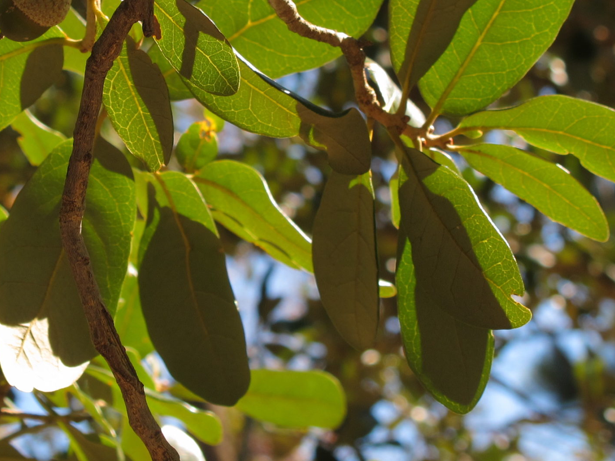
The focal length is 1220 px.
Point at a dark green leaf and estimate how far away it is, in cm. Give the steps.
Position in the image: (48, 273)
Endpoints: (21, 387), (99, 140)
Apparent size = sqrt((99 - 21)**2 + (387 - 140)**2) = 259 px
Actual size ~ 5.1 cm
Distance = focal length * actual size / apparent size = 1220 * 5.1 / 259 = 24.0 cm
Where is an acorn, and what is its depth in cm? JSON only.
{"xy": [32, 2], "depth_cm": 21.7}
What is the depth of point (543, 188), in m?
0.259
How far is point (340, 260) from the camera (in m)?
0.243
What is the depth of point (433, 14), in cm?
25.4
